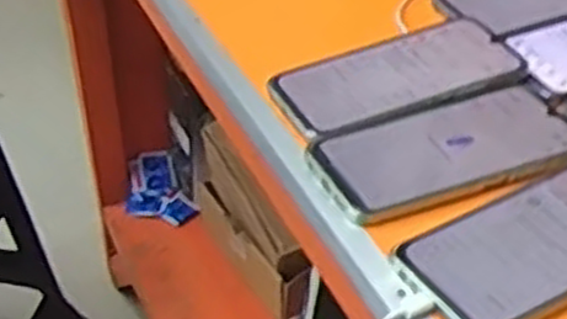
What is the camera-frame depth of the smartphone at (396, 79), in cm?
64.5
